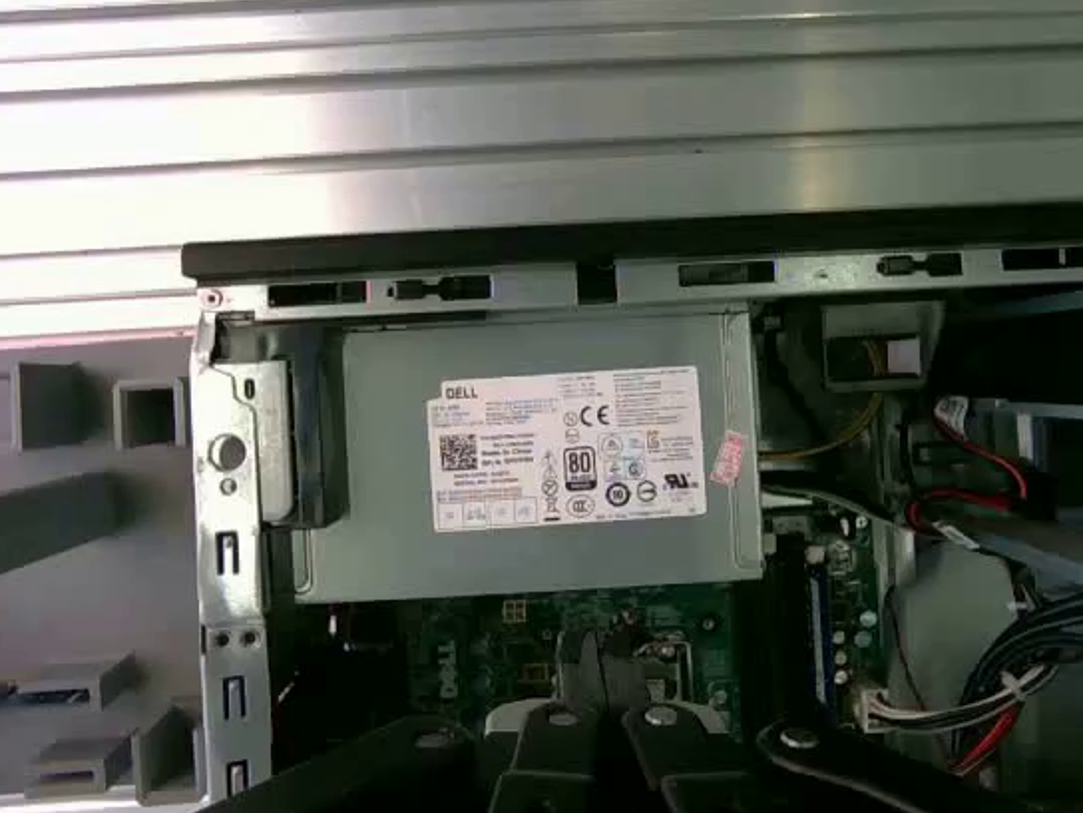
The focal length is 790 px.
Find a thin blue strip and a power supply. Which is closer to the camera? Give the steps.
Thin blue strip: pixel (2, 690), depth ≈ 35.4 cm
Power supply: pixel (538, 475), depth ≈ 22.3 cm
Comparison: 22.3 < 35.4
Answer: power supply
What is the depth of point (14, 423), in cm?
33.1
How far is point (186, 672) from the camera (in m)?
0.368
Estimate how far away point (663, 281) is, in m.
0.216
